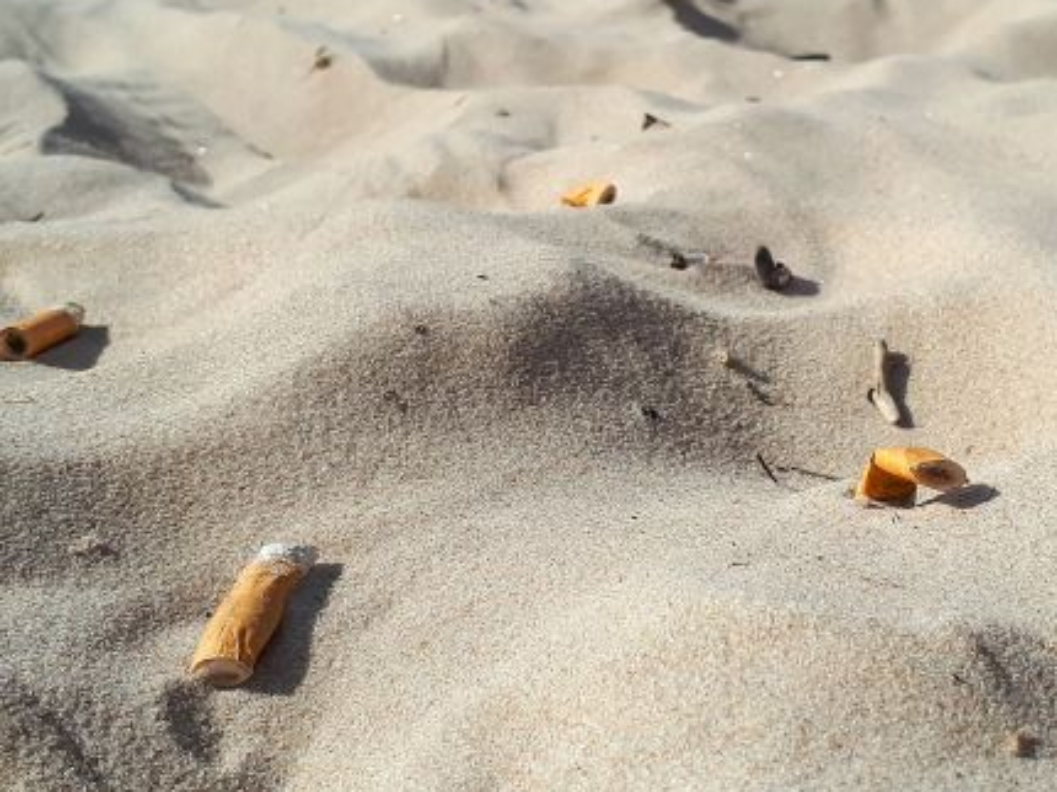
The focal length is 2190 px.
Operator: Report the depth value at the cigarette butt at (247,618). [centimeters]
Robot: 34.3
